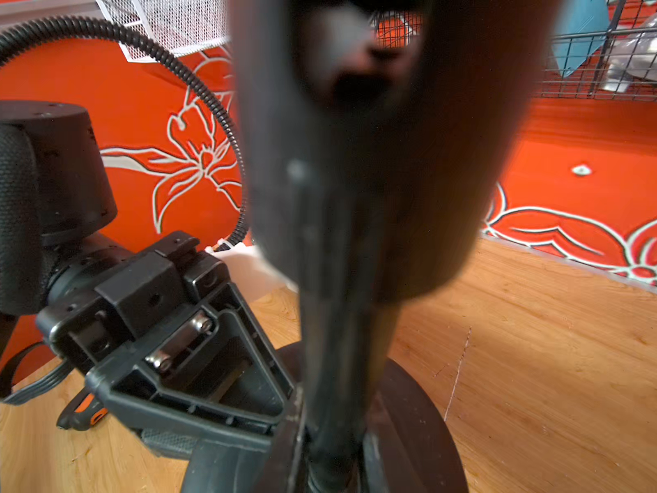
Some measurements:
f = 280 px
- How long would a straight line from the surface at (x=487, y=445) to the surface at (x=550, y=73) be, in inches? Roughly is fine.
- Just about 16 in.
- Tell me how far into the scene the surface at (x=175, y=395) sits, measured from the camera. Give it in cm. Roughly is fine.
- Maybe 12 cm.
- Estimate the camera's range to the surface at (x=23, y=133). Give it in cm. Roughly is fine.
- It's about 14 cm away.
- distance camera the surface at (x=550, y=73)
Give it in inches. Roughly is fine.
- Close to 12 in.
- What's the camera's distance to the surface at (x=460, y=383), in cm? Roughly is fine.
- It's 34 cm away.
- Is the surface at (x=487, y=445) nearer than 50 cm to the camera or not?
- Yes
